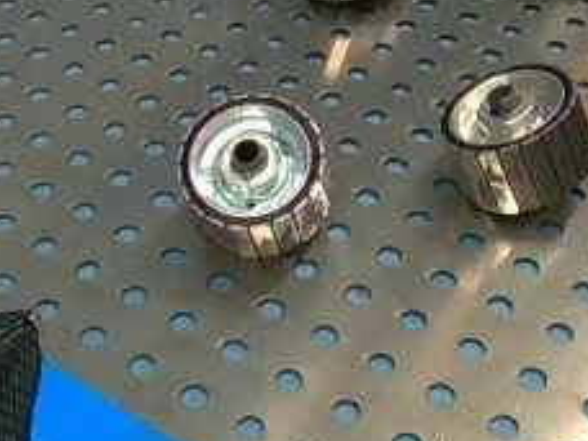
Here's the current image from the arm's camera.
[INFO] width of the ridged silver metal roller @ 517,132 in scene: 4 centimeters
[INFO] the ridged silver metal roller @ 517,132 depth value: 27 centimeters
